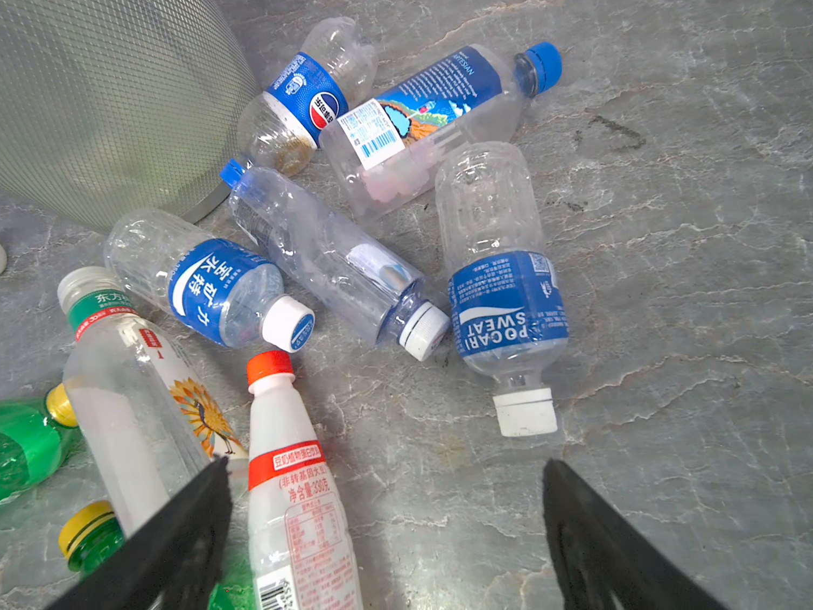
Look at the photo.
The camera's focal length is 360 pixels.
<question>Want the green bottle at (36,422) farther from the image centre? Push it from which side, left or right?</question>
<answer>Right.</answer>
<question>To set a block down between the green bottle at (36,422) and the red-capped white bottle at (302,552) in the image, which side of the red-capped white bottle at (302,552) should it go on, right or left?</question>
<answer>Left.</answer>
